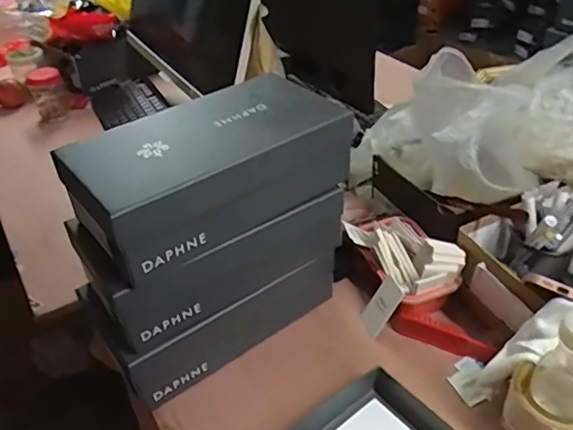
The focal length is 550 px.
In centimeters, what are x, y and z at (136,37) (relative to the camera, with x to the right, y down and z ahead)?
(-37.0, -43.8, 136.4)

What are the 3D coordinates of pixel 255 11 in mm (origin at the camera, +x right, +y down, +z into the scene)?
(-51, -331, 898)

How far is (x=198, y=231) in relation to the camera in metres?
0.570

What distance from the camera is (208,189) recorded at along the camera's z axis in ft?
1.793

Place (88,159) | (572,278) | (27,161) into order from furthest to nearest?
(27,161), (572,278), (88,159)

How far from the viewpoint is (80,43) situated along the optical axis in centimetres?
134.5

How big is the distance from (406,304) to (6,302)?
1357mm

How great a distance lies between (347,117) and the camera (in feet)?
2.068

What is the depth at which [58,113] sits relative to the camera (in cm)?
119.7

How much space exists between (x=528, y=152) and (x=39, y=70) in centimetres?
109.0

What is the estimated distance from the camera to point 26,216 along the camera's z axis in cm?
125.6

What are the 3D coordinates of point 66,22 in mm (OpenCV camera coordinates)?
(-532, -466, 1337)

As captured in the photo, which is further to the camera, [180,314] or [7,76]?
[7,76]

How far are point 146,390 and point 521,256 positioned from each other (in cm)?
50.2

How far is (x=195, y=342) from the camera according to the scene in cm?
65.3

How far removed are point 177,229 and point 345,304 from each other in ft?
1.131

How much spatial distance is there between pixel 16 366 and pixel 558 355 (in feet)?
4.767

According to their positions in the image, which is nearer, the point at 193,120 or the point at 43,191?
the point at 193,120

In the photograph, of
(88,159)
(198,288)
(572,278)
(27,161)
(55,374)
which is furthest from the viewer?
(55,374)

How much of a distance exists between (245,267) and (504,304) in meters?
0.472

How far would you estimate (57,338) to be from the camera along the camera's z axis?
4.514 feet

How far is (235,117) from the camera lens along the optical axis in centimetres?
63.2

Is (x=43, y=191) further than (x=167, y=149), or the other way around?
(x=43, y=191)
